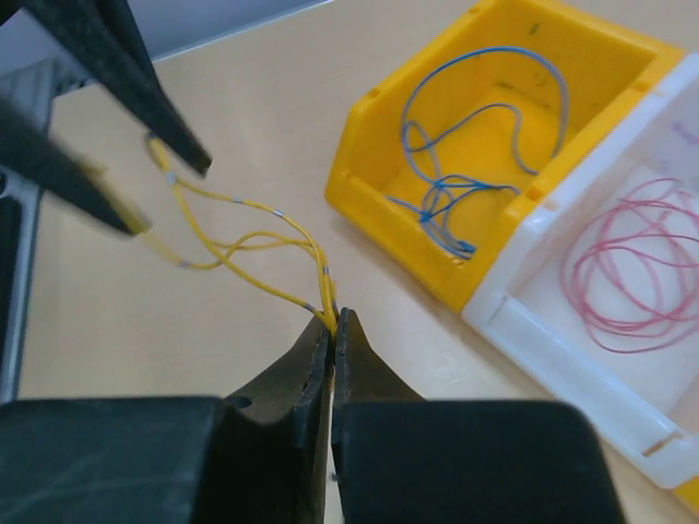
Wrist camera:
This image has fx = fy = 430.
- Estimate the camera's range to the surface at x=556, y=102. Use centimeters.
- 30.3 cm
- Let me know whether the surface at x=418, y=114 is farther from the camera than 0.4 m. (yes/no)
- no
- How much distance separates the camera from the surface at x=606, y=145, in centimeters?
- 21.1 cm
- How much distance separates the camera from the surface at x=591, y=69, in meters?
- 0.262 m
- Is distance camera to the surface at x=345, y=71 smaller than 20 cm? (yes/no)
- no
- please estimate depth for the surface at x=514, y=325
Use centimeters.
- 22.0 cm
